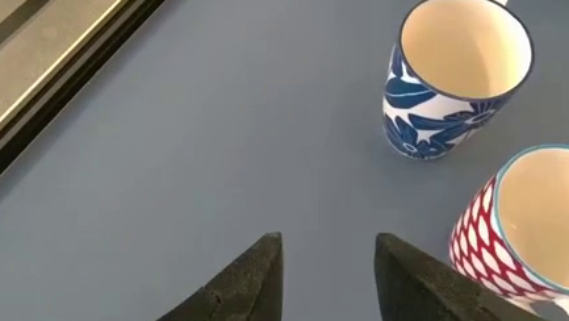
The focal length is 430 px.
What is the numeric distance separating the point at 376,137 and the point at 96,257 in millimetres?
241

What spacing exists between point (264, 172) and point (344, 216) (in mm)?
73

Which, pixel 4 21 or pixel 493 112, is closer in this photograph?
pixel 493 112

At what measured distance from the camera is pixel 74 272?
319mm

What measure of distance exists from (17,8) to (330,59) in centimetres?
162.3

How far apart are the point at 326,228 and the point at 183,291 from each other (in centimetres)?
11.7

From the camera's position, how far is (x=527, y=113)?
361 mm

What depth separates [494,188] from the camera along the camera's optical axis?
0.751 ft

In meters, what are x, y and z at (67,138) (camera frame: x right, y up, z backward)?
(-0.184, 0.018, -0.363)

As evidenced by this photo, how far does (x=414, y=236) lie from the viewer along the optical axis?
0.322 metres

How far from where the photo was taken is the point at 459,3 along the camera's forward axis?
277 mm

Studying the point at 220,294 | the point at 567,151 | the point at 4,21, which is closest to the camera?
the point at 220,294

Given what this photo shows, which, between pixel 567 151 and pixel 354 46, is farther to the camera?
pixel 354 46

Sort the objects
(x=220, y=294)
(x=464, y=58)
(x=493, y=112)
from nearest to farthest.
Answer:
(x=220, y=294), (x=493, y=112), (x=464, y=58)

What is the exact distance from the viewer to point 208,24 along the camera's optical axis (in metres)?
0.407

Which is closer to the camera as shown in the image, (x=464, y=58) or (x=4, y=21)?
(x=464, y=58)

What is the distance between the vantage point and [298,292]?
30.8 cm

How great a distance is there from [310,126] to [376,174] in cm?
6.8

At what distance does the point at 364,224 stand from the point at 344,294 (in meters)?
0.055

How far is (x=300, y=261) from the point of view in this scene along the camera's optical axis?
318 millimetres

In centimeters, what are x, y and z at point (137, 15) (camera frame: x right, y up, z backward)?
(-13.8, 13.6, -40.6)

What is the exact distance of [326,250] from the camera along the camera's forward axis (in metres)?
0.320

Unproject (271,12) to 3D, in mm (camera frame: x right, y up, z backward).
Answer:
(-12, 141, -411)
